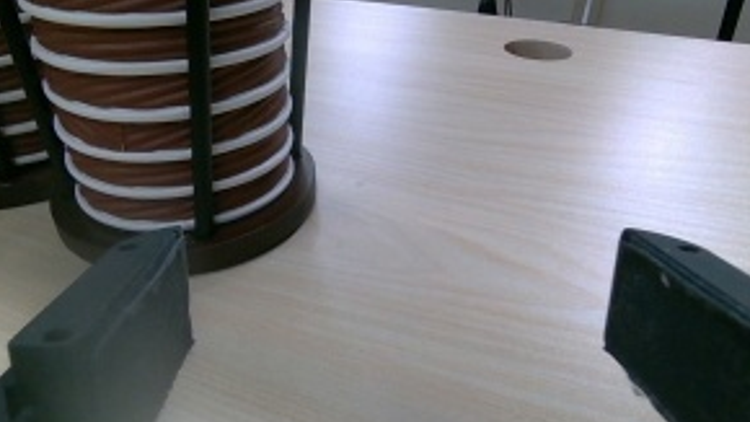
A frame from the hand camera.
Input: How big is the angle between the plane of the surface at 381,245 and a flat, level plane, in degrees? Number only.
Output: 0
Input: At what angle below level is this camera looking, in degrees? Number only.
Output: 34
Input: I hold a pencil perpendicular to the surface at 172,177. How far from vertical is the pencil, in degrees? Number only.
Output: 84
